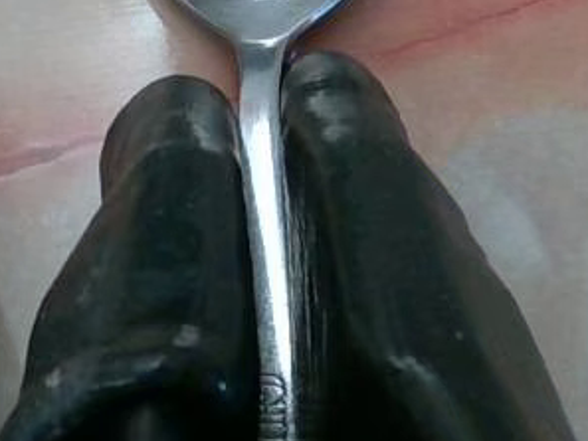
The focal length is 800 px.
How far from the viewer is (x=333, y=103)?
0.289ft

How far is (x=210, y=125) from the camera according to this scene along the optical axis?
0.09 m

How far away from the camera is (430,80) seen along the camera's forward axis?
0.357ft

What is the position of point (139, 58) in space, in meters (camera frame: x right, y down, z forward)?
(-0.021, -0.022, 0.107)

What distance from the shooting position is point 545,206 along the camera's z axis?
103mm

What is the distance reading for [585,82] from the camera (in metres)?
0.11

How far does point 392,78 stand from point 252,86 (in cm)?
1.9

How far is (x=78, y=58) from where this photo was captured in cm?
10.7

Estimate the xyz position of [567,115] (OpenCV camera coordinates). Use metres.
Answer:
(0.036, -0.014, 0.108)

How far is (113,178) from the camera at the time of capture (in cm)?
8.6

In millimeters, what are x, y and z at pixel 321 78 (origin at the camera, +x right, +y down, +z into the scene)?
(3, -17, 95)

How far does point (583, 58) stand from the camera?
0.369 ft

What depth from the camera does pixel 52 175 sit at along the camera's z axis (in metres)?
0.10
